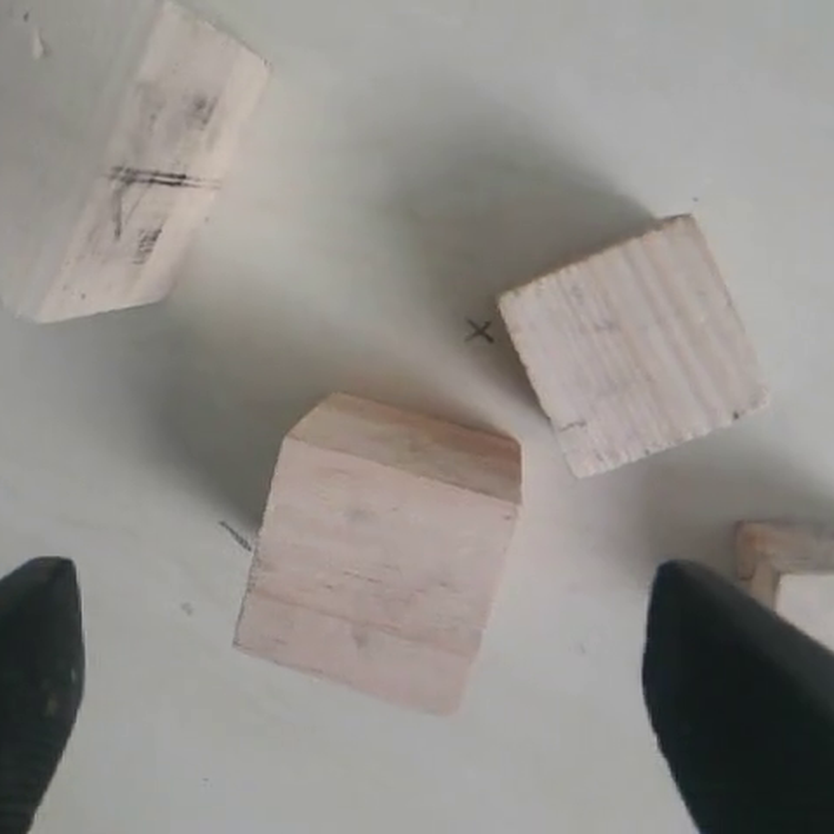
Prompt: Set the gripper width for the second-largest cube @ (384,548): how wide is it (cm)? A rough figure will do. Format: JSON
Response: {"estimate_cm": 6}

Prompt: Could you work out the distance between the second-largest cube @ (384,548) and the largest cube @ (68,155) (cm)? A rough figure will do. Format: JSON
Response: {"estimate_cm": 12}

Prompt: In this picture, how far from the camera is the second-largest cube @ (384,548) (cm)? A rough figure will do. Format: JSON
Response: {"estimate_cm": 21}

